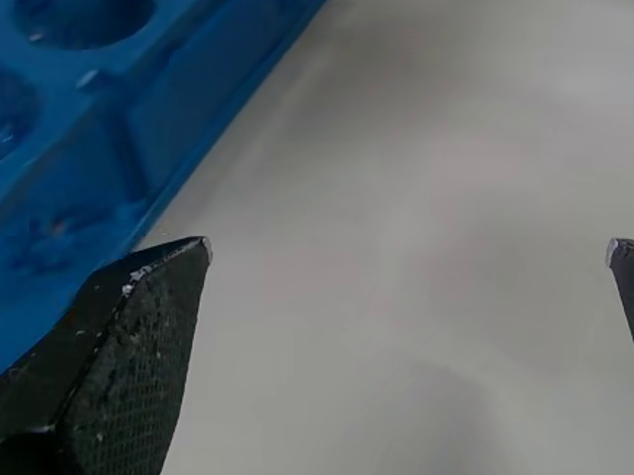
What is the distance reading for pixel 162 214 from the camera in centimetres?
15.7

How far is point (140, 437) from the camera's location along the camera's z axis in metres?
0.074

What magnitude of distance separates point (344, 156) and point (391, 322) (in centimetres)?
5.5

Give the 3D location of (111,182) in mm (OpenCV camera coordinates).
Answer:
(-50, -13, 143)

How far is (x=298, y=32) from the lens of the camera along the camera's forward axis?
0.198 meters

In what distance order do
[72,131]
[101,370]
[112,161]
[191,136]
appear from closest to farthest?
1. [101,370]
2. [72,131]
3. [112,161]
4. [191,136]

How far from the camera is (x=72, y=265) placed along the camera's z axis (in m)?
0.144

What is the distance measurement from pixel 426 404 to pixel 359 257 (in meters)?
0.041

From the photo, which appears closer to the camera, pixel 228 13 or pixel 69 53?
pixel 69 53

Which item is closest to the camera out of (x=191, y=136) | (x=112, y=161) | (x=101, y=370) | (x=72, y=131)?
(x=101, y=370)

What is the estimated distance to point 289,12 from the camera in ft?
0.636

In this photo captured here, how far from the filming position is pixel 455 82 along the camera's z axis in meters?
0.190

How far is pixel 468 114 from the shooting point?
0.596 ft

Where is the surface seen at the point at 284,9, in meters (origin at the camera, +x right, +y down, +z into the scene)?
(-0.011, -0.077, 0.191)

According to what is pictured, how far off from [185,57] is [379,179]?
2.47 inches

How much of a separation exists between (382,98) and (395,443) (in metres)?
0.108

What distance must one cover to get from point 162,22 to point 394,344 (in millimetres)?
91

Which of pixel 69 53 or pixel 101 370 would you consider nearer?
pixel 101 370

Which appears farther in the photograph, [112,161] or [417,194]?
[417,194]

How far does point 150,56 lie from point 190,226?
4.7 cm

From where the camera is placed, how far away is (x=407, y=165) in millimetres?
169

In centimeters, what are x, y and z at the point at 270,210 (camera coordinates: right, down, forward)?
(-1.3, -0.8, 15.9)

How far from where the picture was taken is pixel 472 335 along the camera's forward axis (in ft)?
0.454
